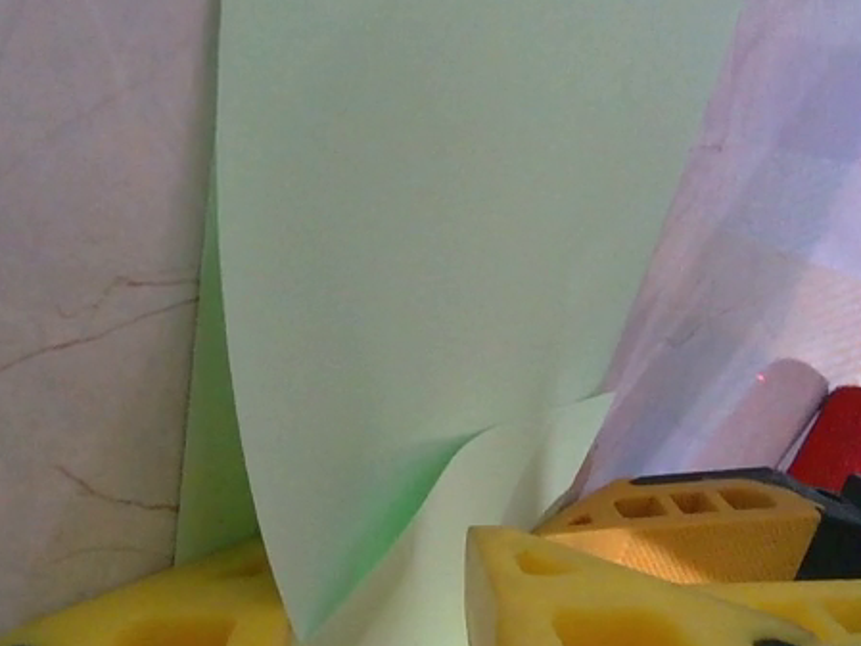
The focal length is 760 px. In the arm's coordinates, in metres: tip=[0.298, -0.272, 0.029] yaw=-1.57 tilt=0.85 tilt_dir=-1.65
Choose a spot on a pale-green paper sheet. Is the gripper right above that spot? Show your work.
Pale-green paper sheet: at (478, 22)
Where the gripper would land: (342, 533)
Error right in the image ≈ 0.024 m
Error up in the image ≈ 0.061 m
Image right, in the arm's axes = (cos(yaw), sin(yaw)) = (cos(-1.57), sin(-1.57)) = (0.001, -1.000)
Image up, in the arm's axes = (-sin(yaw), cos(yaw)) = (1.000, 0.001)
Move = error right · image right + error up · image up = 0.024 · (0.001, -1.000) + 0.061 · (1.000, 0.001) = (0.061, -0.024) m
Goal = tip + move = (0.298, -0.272) + (0.061, -0.024) = (0.359, -0.296) m
Distance to move = √(0.061² + (-0.024)²) = 0.066 m
Lined up (within 0.02 m)? 0.066 ≥ 0.02, so no
